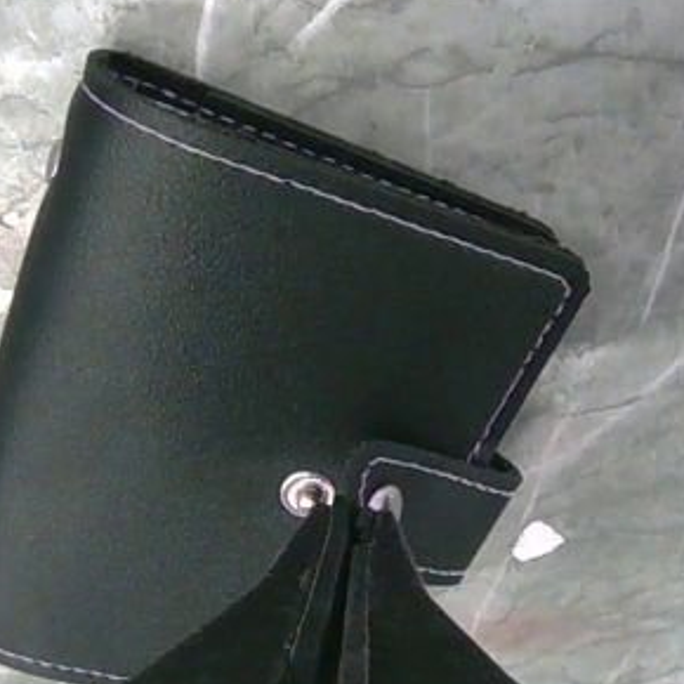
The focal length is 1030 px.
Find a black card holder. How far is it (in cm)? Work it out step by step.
Position in the image: (293, 314)
Endpoints: (4, 337), (496, 515)
Span in pixels = √((496 − 4)² + (515 − 337)²) = 523 px
Real span ≈ 8.2 cm
Depth = focal length × real span / span in pixels = 1030 × 8.2 / 523 = 16.1 cm
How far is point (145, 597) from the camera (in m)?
0.172
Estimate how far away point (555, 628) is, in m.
0.209
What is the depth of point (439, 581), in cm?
18.2
